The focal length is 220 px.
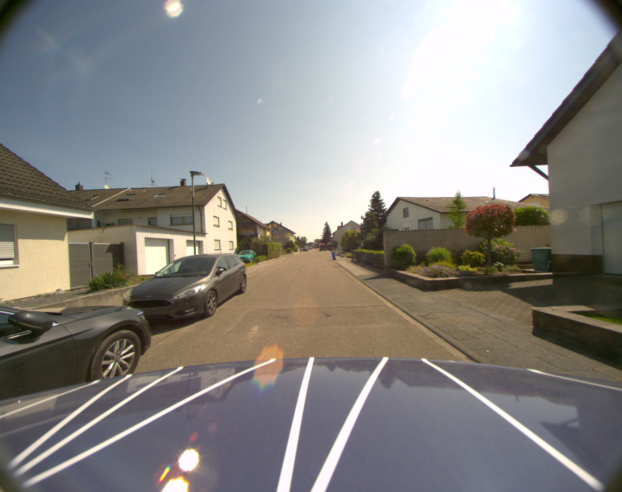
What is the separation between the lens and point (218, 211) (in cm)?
2723

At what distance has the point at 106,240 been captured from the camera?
10550 millimetres

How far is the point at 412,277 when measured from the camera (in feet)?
27.4

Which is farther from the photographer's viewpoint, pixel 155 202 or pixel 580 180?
pixel 155 202

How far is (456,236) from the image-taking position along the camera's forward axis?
10655 millimetres

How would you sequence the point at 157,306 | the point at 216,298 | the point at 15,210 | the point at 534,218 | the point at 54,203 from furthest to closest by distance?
the point at 534,218, the point at 54,203, the point at 15,210, the point at 216,298, the point at 157,306

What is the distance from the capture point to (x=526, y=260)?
1070 centimetres

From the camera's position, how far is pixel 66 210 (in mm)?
7472

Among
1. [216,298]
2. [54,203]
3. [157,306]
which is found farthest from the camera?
[54,203]

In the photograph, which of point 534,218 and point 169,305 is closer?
point 169,305

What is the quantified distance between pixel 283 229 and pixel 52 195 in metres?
68.1

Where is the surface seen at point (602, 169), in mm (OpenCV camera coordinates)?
(8349, -2263, 6271)

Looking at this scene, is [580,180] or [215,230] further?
[215,230]

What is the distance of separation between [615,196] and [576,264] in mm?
2177

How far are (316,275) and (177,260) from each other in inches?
353

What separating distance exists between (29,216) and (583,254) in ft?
56.4

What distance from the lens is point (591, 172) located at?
6510mm

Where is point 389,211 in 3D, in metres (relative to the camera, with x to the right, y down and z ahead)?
(11.14, -5.25, 31.34)

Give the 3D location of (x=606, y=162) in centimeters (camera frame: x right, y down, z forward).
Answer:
(836, -245, 621)

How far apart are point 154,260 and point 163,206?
13755mm

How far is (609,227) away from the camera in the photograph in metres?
6.47

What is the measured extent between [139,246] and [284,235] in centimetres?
6522

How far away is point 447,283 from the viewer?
684cm
